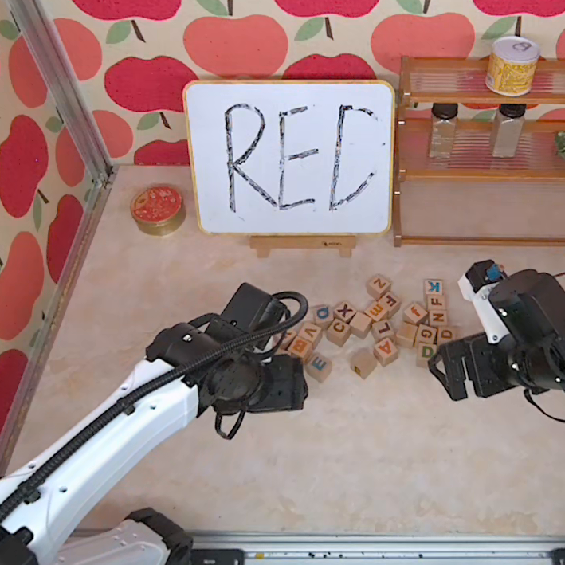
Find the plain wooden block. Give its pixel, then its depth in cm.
(366, 360), 94.1 cm
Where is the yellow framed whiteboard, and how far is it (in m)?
(272, 157), 0.993 m
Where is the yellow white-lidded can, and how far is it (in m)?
(508, 76), 0.903 m
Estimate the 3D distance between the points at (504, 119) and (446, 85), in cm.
19.5
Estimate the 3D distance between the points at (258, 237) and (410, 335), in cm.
32.1
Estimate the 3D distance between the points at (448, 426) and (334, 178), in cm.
44.3
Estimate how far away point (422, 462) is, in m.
0.852
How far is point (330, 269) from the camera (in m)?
1.072
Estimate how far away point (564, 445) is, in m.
0.875
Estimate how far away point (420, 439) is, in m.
0.881
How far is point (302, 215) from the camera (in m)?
1.036
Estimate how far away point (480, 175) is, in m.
1.006
